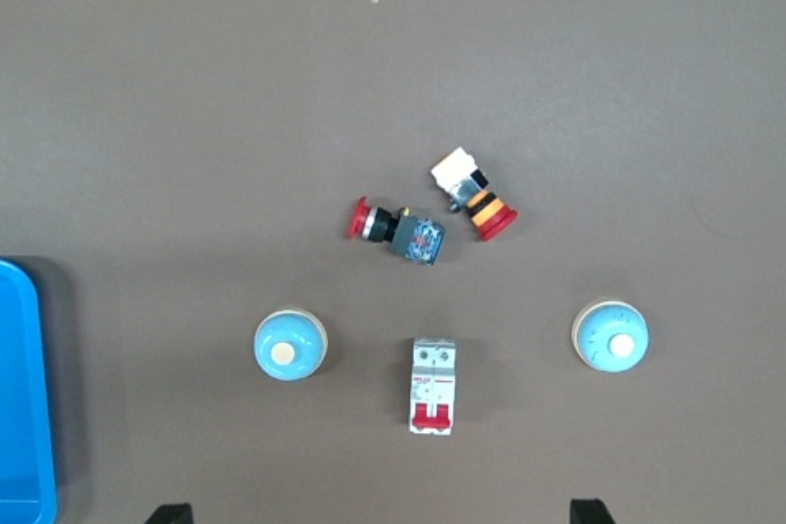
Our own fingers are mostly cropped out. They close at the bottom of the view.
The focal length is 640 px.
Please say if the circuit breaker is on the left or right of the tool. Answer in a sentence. I'm going with right.
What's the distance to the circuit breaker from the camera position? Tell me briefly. Roughly 0.518m from the viewpoint.
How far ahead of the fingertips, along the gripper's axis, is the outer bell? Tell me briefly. 0.370m or so.
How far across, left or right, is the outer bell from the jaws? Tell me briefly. 0.171m to the right, roughly.
